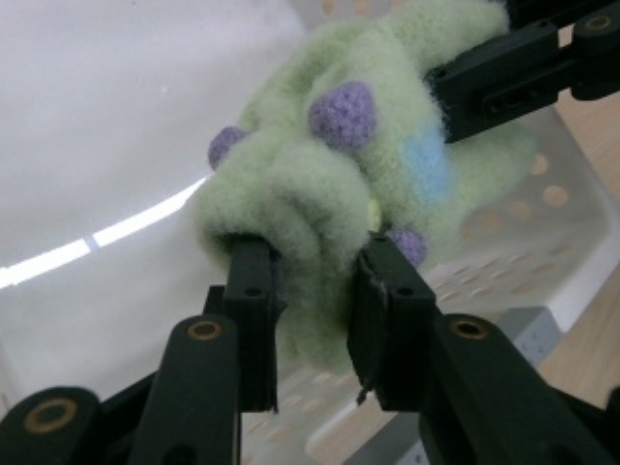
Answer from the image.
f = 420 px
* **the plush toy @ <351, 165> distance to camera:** 90 mm
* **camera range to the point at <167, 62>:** 189 mm
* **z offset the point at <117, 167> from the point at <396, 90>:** 70 mm
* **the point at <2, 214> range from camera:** 138 mm
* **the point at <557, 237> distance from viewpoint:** 178 mm
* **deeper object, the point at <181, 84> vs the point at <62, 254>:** the point at <181, 84>
